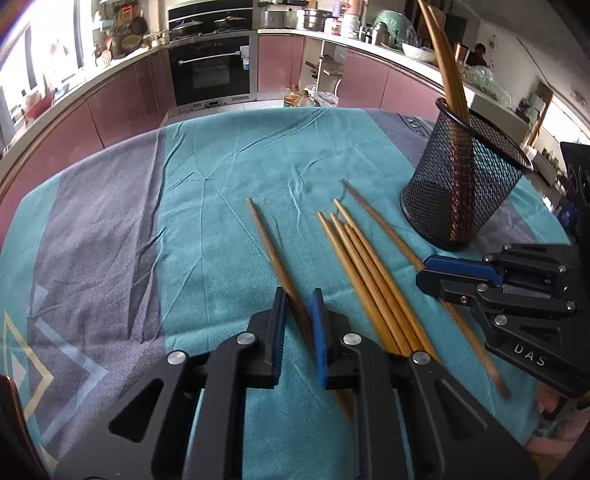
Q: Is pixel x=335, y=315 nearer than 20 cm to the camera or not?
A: Yes.
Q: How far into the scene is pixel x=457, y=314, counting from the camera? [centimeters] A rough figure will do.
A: About 13 cm.
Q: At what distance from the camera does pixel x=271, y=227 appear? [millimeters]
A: About 158 mm.
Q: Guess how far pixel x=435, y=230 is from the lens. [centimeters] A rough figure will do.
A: About 15 cm.
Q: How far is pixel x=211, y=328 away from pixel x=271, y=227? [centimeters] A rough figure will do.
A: About 8 cm.
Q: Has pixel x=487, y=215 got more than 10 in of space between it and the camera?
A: No.
